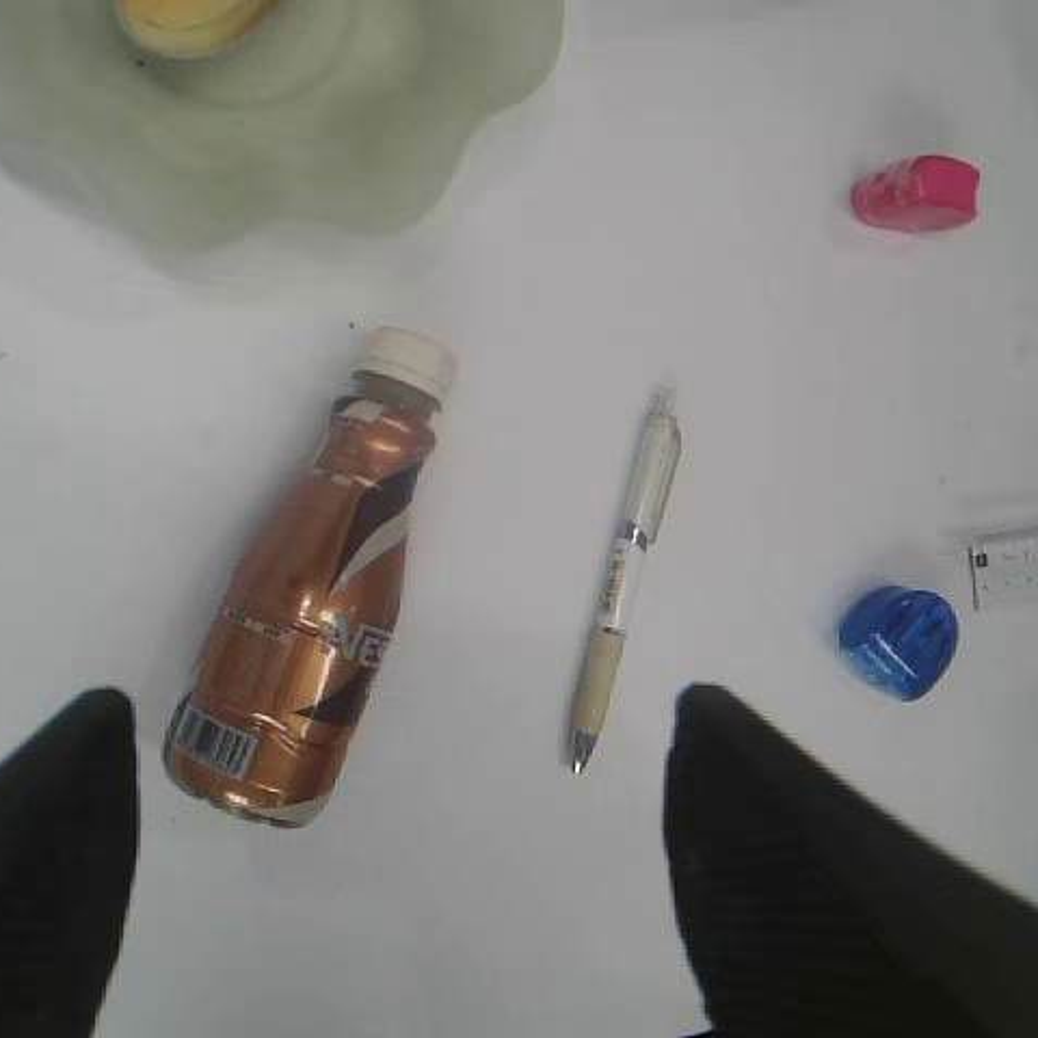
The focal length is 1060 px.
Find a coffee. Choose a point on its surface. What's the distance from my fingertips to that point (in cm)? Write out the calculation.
Where the fingertips would meet: at (404, 764), depth ≈ 12.0 cm
Coffee: at (314, 628), depth ≈ 33.1 cm
Forward = object depth - fingertip depth = 33.1 - 12.0 = 21.1 cm
Right of the fingertips ≈ -2.4 cm
Down from the fingertips ≈ 1.3 cm
Total distance = sqrt(forward^2 + right^2 + down^2) = sqrt(21.1^2 + (-2.4)^2 + 1.3^2) = 21.3 cm
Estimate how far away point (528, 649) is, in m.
0.401
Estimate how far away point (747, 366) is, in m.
0.416
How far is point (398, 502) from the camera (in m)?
0.349
